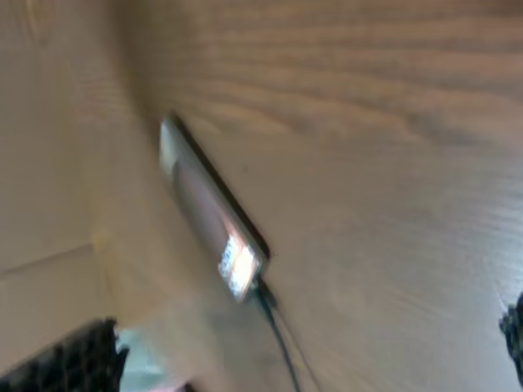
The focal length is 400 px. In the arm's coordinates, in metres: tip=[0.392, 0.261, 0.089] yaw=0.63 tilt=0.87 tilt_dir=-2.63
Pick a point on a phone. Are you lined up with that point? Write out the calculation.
Phone: at (221, 224)
Where the gripper would land if it went straight down: (488, 232)
Offset right in the image ≈ -0.201 m
Offset up in the image ≈ -0.060 m, ignoring height (the point only appears above the landing spot because of the viewpoint)
Image right, in the arm's axes = (cos(yaw), sin(yaw)) = (cos(0.63), sin(0.63)) = (0.808, 0.589)
Image up, in the arm's axes = (-sin(yaw), cos(yaw)) = (-0.589, 0.808)
Move = offset right * image right + offset up * image up = -0.201 * (0.808, 0.589) + (-0.060) * (-0.589, 0.808) = (-0.127, -0.167) m
New position = tip + move = (0.392, 0.261) + (-0.127, -0.167) = (0.265, 0.094) m
Length of the move = sqrt((-0.127)^2 + (-0.167)^2) = 0.210 m
Lined up (within 0.02 m)? 0.210 >= 0.02, so no
